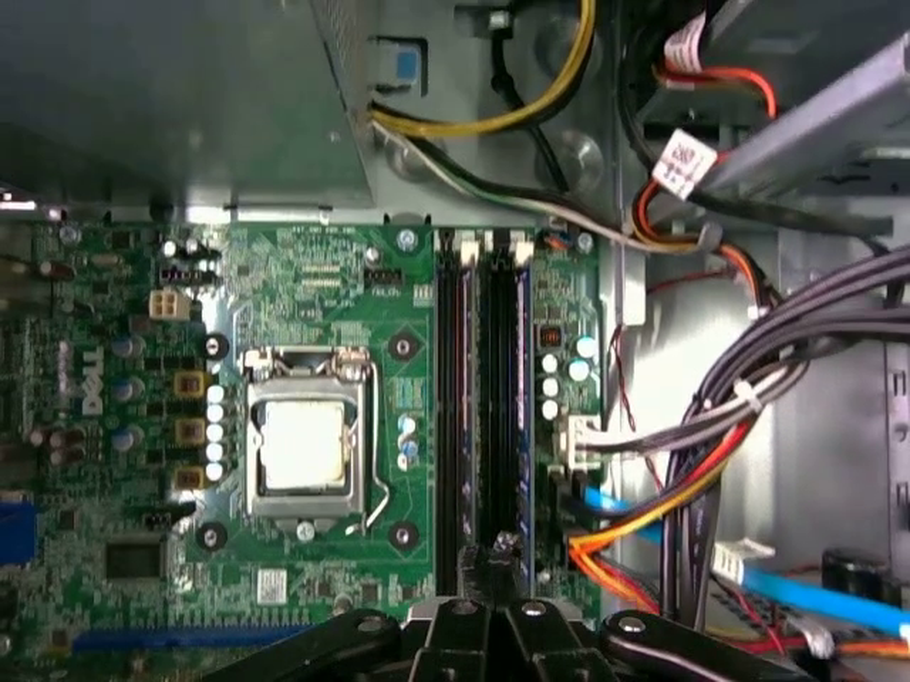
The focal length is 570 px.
max dimension of the CPU socket @ <310, 397>: 2.7 inches
the CPU socket @ <310, 397> est. width: 1.9 inches
